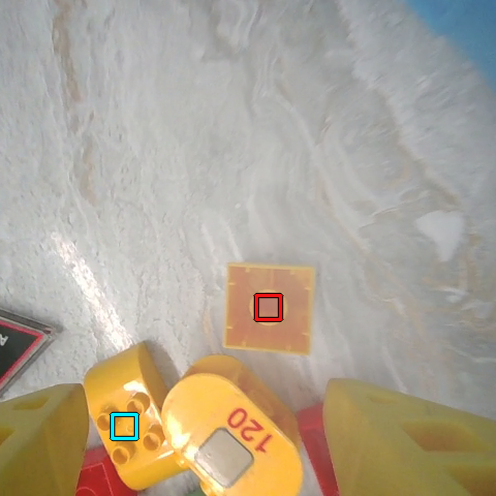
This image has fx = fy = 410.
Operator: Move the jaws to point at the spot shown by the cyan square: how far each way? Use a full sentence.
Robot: For a straight-on approach to the spot shown by the cyan square, shift the end effector 36 mm to the left and 78 mm down.
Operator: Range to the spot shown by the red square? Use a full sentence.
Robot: The camera sees the spot shown by the red square at a depth of 154 mm.
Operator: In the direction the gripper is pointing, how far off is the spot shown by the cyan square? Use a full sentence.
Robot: The approach-axis offset between the TCP and the spot shown by the cyan square is 60 mm.
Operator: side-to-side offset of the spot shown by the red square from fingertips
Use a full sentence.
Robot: The left/right displacement of the spot shown by the red square relative to the tool tip is 24 mm to the right.
